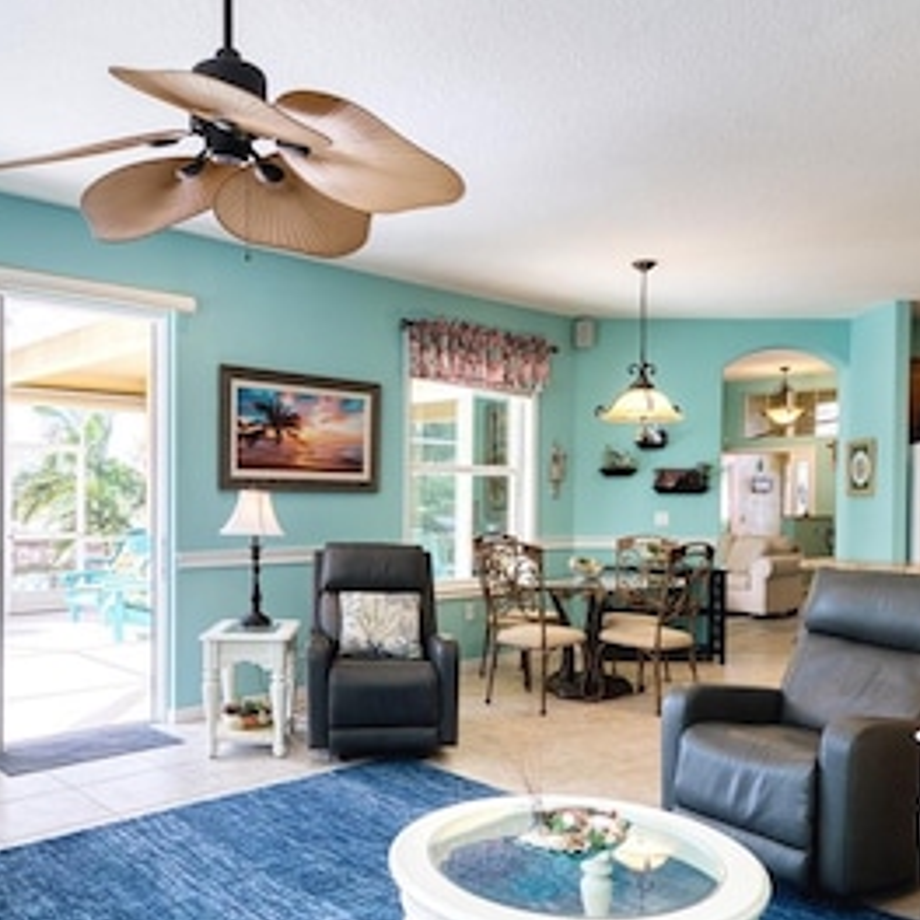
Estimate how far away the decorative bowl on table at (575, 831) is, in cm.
207.8
